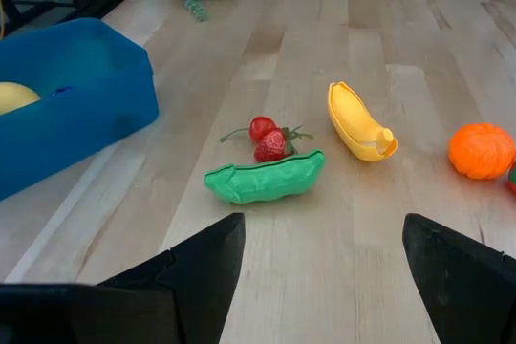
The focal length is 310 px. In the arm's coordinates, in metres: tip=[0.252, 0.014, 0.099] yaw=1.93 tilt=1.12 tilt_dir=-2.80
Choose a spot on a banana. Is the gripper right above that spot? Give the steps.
Banana: pixel (368, 139)
Where the gripper would land: (309, 327)
Gap right in the picture ≈ 0.050 m
Gap up in the picture ≈ 0.134 m
Picture right, in the arm's axes = (cos(yaw), sin(yaw)) = (cos(1.93), sin(1.93)) = (-0.352, 0.936)
Picture up, in the arm's axes = (-sin(yaw), cos(yaw)) = (-0.936, -0.352)
Move = gap right × picture right + gap up × picture up = 0.050 × (-0.352, 0.936) + 0.134 × (-0.936, -0.352) = (-0.143, 0.000) m
Goal = tip + move = (0.252, 0.014) + (-0.143, 0.000) = (0.109, 0.014) m
Distance to move = √((-0.143)² + 0.000²) = 0.143 m
Lined up (within 0.02 m)? 0.143 ≥ 0.02, so no
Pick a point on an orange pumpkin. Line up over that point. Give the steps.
Orange pumpkin: pixel (481, 144)
Where the gripper would land: (309, 327)
Gap right in the picture ≈ 0.139 m
Gap up in the picture ≈ 0.126 m
Picture right, in the arm's axes = (cos(yaw), sin(yaw)) = (cos(1.93), sin(1.93)) = (-0.352, 0.936)
Picture up, in the arm's axes = (-sin(yaw), cos(yaw)) = (-0.936, -0.352)
Move = gap right × picture right + gap up × picture up = 0.139 × (-0.352, 0.936) + 0.126 × (-0.936, -0.352) = (-0.167, 0.086) m
Goal = tip + move = (0.252, 0.014) + (-0.167, 0.086) = (0.085, 0.100) m
Distance to move = √((-0.167)² + 0.086²) = 0.188 m
Lined up before the move (within 0.02 m)? 0.188 ≥ 0.02, so no
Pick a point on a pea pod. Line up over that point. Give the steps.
Pea pod: pixel (275, 180)
Where the gripper would land: (309, 327)
Gap right in the picture ≈ -0.024 m
Gap up in the picture ≈ 0.095 m
Picture right, in the arm's axes = (cos(yaw), sin(yaw)) = (cos(1.93), sin(1.93)) = (-0.352, 0.936)
Picture up, in the arm's axes = (-sin(yaw), cos(yaw)) = (-0.936, -0.352)
Move = gap right × picture right + gap up × picture up = -0.024 × (-0.352, 0.936) + 0.095 × (-0.936, -0.352) = (-0.080, -0.056) m
Goal = tip + move = (0.252, 0.014) + (-0.080, -0.056) = (0.172, -0.042) m
Distance to move = √((-0.080)² + (-0.056)²) = 0.098 m
Lined up before the move (within 0.02 m)? 0.098 ≥ 0.02, so no
